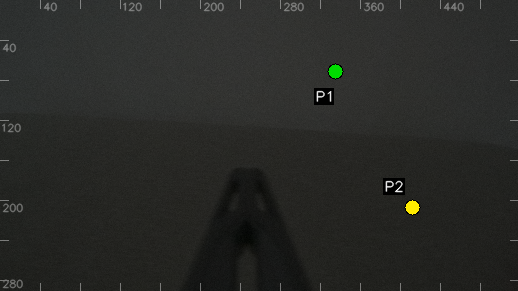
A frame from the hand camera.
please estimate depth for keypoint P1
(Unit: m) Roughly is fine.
0.51 meters
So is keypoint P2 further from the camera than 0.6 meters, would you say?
no
